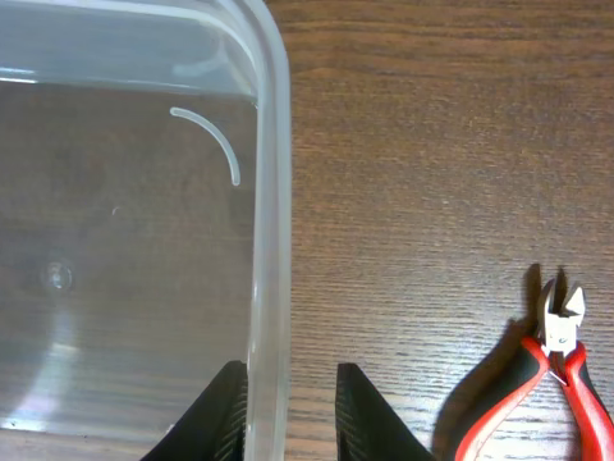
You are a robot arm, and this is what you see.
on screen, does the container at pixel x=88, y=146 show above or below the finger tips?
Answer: above
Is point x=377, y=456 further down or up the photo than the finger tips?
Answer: down
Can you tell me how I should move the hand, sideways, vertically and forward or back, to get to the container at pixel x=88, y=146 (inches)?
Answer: left by 3 inches, up by 1 inch and forward by 4 inches
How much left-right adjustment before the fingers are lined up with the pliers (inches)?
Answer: right by 4 inches
